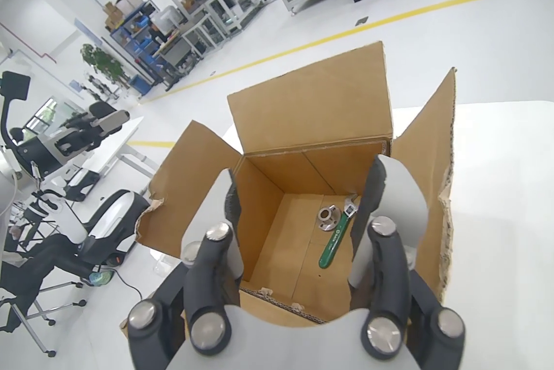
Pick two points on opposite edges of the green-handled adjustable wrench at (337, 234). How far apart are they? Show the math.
Actual size ≈ 15.3 cm
Opposite edges: (323, 268), (355, 194)
Apparent size = sqrt((355 - 323)^2 + (268 - 194)^2) = 81 px
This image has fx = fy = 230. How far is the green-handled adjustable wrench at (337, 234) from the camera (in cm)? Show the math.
Depth = focal length * actual size / apparent size = 230 * 15.3 / 81 = 43.4 cm
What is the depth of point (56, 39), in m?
4.22
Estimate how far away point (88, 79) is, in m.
4.70
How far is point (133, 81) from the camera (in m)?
4.86
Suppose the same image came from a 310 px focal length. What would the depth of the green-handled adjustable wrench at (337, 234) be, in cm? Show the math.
Depth = focal length * actual size / apparent size = 310 * 15.3 / 81 = 58.6 cm
